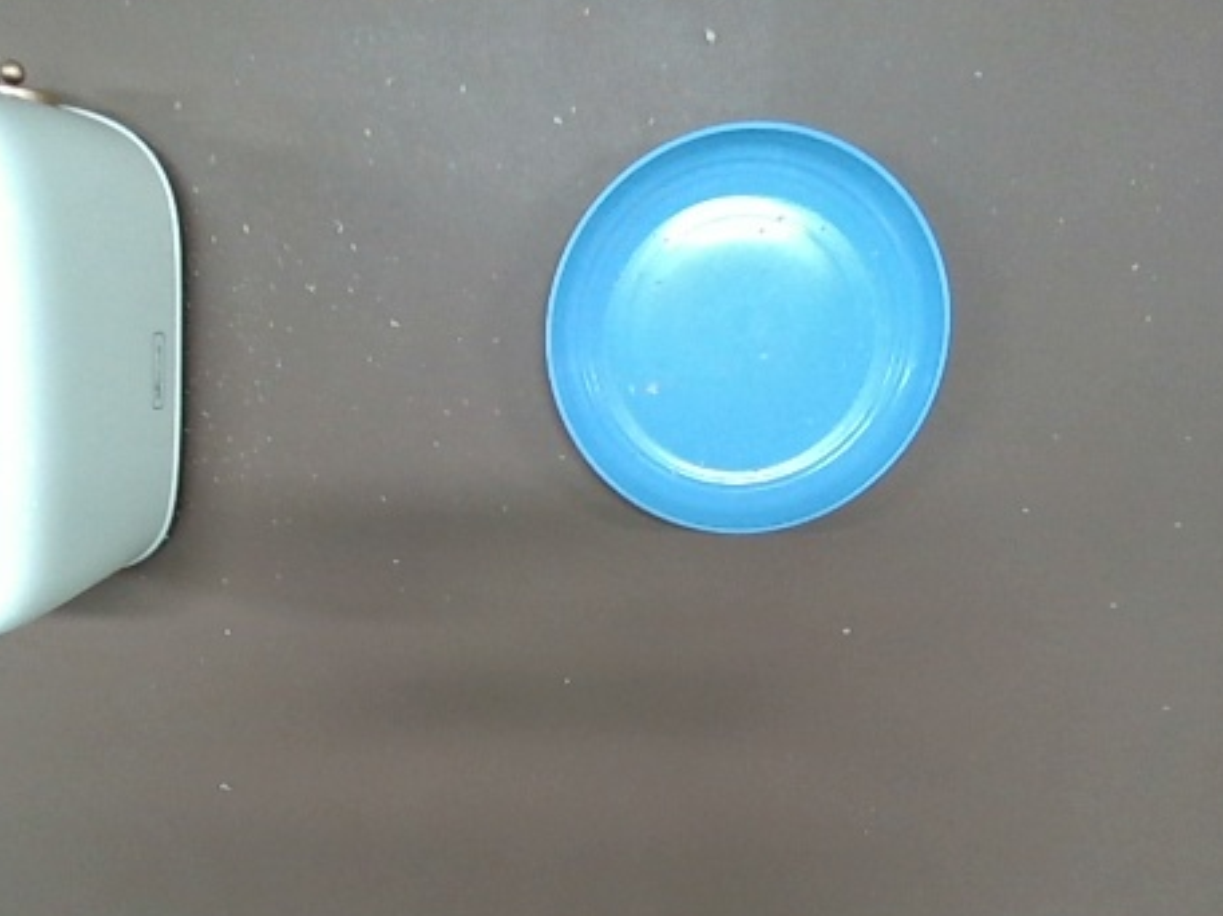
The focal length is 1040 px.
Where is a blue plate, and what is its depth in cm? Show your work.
Location: (750, 295)
Endpoints: (747, 124), (747, 531)
Apparent size = 531 - 124 = 407 px
Physical size ≈ 19.7 cm
Depth = focal length * physical size / apparent size = 1040 * 19.7 / 407 = 50.3 cm
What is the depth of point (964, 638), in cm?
58.4
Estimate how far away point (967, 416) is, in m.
0.546
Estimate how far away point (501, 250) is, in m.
0.528
